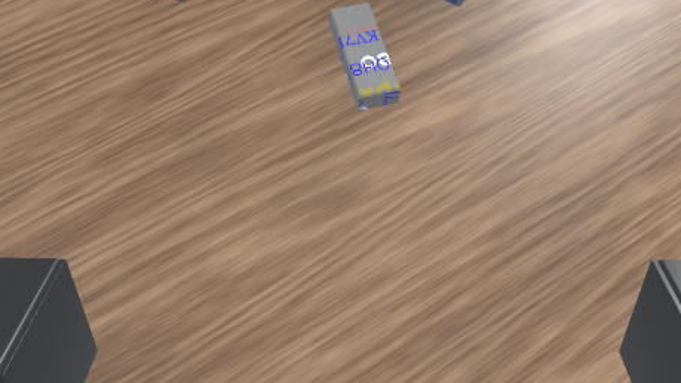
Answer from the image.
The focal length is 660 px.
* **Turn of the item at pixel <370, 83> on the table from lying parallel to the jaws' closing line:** 74 degrees
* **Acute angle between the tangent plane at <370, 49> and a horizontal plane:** 0 degrees
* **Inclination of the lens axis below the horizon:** 62 degrees
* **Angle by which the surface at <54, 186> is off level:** 0 degrees
